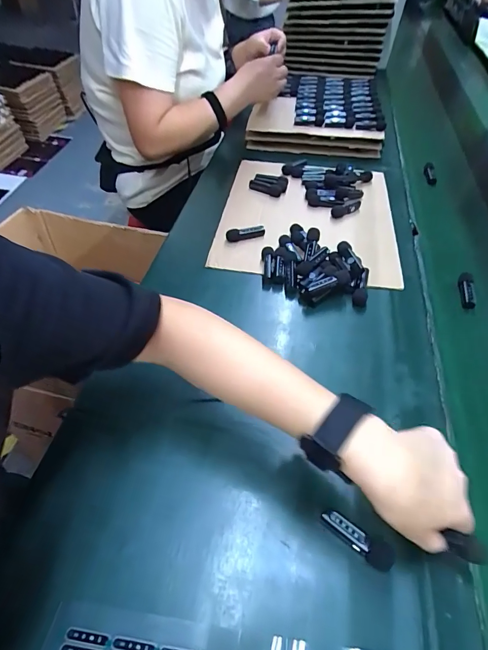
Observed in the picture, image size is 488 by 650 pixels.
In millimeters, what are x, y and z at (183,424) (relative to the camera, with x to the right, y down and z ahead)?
(-65, 106, 398)

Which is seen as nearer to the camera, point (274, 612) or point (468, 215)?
point (274, 612)

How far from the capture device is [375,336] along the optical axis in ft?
1.582

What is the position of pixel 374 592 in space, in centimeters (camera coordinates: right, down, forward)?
(10.5, 21.5, 29.7)

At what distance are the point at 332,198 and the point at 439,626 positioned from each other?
0.606m

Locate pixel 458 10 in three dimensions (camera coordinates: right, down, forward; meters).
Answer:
(1.082, -1.582, 1.830)

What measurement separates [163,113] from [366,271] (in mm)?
535

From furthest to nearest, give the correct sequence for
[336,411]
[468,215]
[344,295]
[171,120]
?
[468,215] → [171,120] → [344,295] → [336,411]

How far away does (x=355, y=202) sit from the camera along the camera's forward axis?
665 millimetres

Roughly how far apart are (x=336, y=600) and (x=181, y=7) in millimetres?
928

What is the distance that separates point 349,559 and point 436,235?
1.680m

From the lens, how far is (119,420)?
1.293 feet

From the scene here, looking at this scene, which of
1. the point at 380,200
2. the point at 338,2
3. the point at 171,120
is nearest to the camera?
the point at 380,200

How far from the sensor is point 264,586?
1.003 ft

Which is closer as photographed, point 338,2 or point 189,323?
point 189,323

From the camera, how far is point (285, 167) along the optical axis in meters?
0.756

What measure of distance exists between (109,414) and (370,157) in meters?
0.763

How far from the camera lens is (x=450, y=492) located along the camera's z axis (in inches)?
10.42

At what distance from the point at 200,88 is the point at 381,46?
0.629m

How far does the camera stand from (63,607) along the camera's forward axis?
288 millimetres

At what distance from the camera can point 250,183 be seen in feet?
2.333

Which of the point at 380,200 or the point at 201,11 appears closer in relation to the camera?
the point at 380,200

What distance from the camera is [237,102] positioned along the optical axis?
0.782 meters
